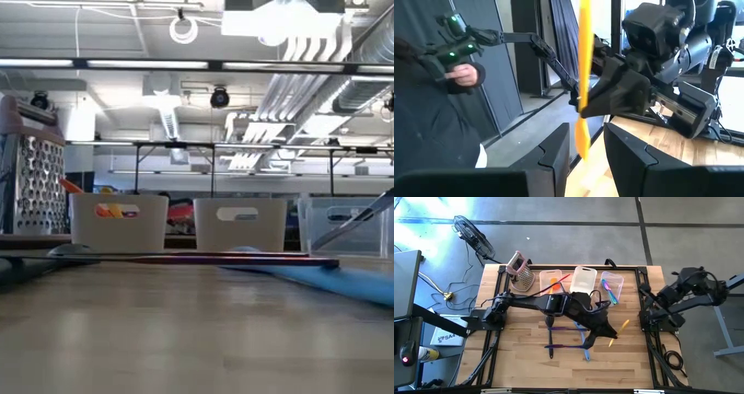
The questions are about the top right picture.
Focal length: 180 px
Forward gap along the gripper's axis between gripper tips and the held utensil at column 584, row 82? Approx. 3 in.
